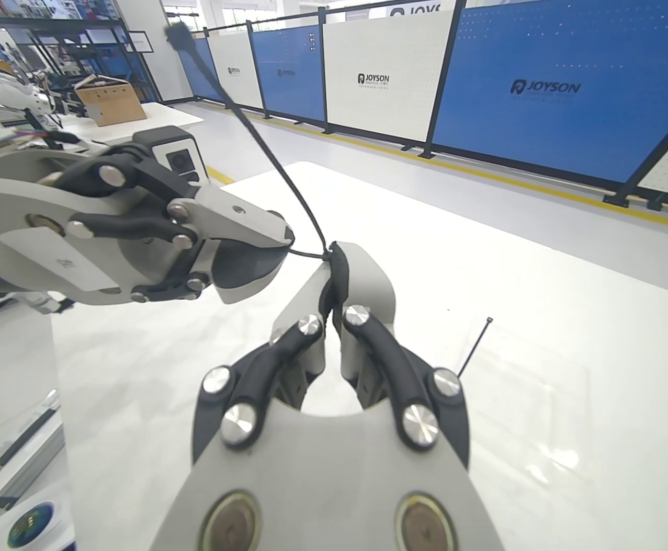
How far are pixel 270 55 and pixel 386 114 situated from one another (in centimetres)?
178.9

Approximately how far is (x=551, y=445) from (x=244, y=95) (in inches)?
179.83

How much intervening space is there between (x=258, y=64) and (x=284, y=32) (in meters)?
0.646

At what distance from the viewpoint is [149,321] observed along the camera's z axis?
0.981ft

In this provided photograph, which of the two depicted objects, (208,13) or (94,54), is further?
(208,13)

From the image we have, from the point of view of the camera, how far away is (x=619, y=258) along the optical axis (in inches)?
47.59

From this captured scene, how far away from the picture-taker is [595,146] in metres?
1.494

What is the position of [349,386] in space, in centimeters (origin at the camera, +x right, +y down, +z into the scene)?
(1.8, 10.8, 23.8)

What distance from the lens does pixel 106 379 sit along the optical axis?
25.0 cm

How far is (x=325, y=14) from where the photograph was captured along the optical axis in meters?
2.106

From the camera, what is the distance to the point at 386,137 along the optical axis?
7.927ft

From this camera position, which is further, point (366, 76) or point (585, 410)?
point (366, 76)

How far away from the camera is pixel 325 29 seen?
2172 millimetres

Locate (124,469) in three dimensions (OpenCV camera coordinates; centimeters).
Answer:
(-16.8, 15.6, 20.0)

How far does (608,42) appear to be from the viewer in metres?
1.207

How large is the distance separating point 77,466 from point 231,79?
182.86 inches

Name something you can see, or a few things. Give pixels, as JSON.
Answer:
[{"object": "clear sheet", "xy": [529, 381]}, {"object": "black zip tie", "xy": [260, 141]}]

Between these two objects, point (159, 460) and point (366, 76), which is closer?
point (159, 460)
